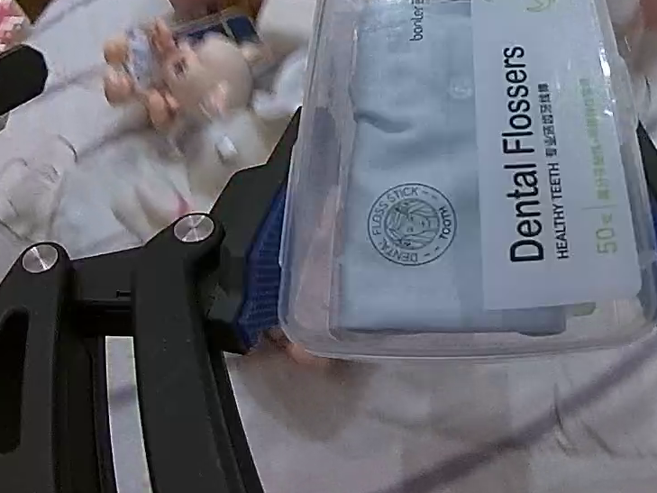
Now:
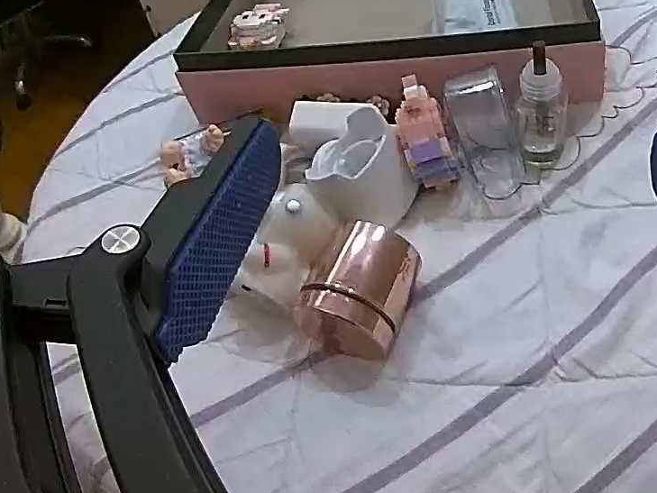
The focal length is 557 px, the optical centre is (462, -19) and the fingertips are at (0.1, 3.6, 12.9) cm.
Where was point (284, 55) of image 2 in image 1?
out of view
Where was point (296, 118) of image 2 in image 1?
[268, 12]
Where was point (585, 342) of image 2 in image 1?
[604, 402]
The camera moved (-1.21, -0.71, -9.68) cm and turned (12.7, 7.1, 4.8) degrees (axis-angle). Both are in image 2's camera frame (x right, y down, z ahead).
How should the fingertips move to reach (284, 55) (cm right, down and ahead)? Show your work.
In image 1: out of view, so can't triangulate
Depth ≈ 33.1 cm
Right of the camera ≈ -11.0 cm
Down from the camera ≈ 4.6 cm
From the fingertips = (right, down, depth) - fingertips = (-11.0, 4.6, 33.1) - (0.1, 3.6, 12.9) = (-11.1, 1.0, 20.2) cm
Between the fingers? no
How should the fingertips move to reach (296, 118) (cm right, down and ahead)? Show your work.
In image 1: (268, 12)
Lens distortion: small
With the camera's turn undone = (268, 12) rotated by (-12.7, -7.1, -4.8) degrees = (185, 166)
Parallax in x = 185 - 296 = -111 px
Pixels from centre = 185 - 462 = -277 px
Depth = (focal length * move right - pixels from centre * move ahead) / parallax = (557 * (-1.21) - (-277) * (-9.68)) / (-111) = (-673.97 - 2681.36) / (-111) = -3355.33 / (-111) = 30.2 cm
Right of the camera ≈ -9.5 cm
Down from the camera ≈ 7.8 cm
From the fingertips = (right, down, depth) - fingertips = (-9.5, 7.8, 30.2) - (0.1, 3.6, 12.9) = (-9.6, 4.2, 17.3) cm
Between the fingers? no
